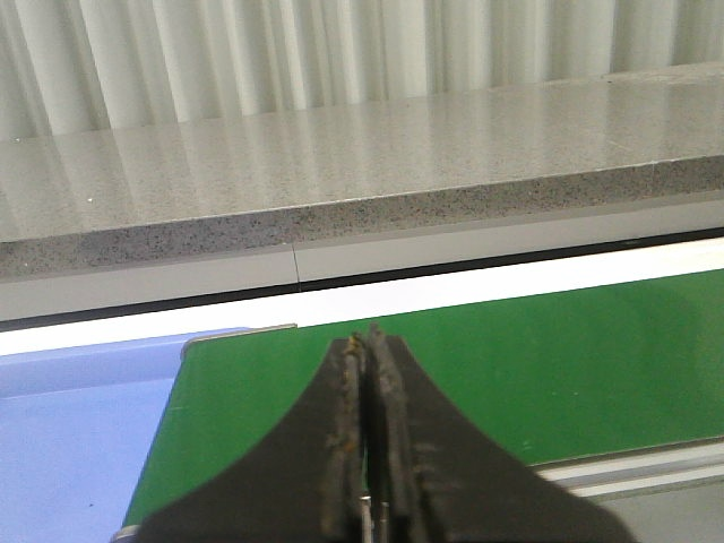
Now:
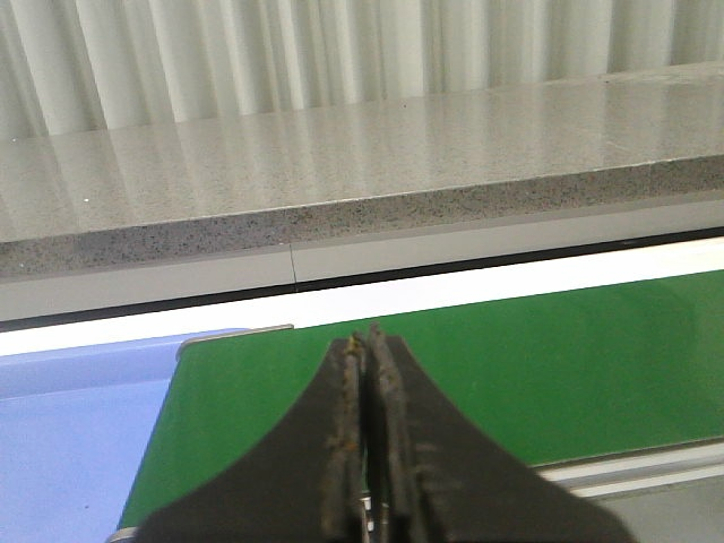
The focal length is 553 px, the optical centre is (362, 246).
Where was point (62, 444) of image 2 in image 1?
[66, 442]
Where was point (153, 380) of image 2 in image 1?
[155, 380]
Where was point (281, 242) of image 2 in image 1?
[284, 242]
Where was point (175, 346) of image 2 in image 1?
[179, 346]
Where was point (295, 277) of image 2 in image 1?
[298, 277]
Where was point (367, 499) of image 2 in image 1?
[368, 498]
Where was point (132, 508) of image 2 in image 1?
[136, 507]
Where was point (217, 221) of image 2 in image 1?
[221, 220]
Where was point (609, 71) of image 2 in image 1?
[611, 72]
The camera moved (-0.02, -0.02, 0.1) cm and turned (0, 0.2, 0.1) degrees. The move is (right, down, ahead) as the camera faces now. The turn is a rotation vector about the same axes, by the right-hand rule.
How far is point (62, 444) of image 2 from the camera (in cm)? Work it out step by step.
In image 1: (66, 442)
Lens distortion: small
With the camera's turn undone = (66, 442) rotated by (0, -0.2, -0.1) degrees = (64, 443)
Disparity in x = 64 - 62 = 2 px, too small to triangulate
Estimated depth ≈ 38.2 cm
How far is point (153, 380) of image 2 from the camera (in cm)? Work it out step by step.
In image 1: (155, 380)
Lens distortion: small
With the camera's turn undone = (155, 380) rotated by (0, -0.2, -0.1) degrees = (153, 381)
Disparity in y = 381 - 380 = 1 px, too small to triangulate
Estimated depth ≈ 43.5 cm
